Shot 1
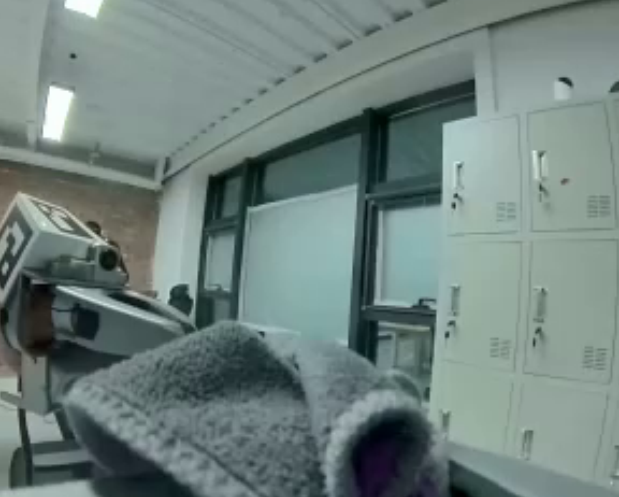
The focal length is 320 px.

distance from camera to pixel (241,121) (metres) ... 3.25
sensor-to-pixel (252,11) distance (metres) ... 1.99
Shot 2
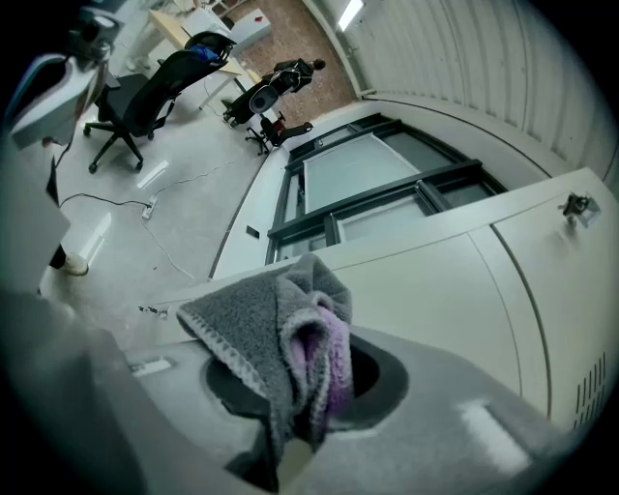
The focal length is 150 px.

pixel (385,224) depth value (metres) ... 1.06
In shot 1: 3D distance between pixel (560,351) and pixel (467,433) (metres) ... 0.41
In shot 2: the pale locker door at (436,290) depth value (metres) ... 0.09
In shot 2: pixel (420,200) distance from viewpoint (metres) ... 0.99
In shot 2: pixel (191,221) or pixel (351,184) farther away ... pixel (351,184)
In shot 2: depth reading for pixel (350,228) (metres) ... 1.20
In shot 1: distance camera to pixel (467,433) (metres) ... 0.88
